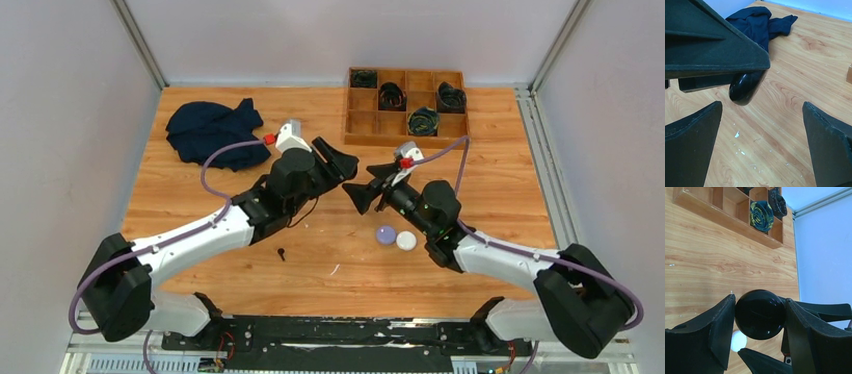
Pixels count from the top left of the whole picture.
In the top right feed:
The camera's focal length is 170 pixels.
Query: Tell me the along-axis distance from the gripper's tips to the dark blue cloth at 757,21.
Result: Still 394 millimeters.
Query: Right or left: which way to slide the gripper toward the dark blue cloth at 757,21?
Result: I'd say left.
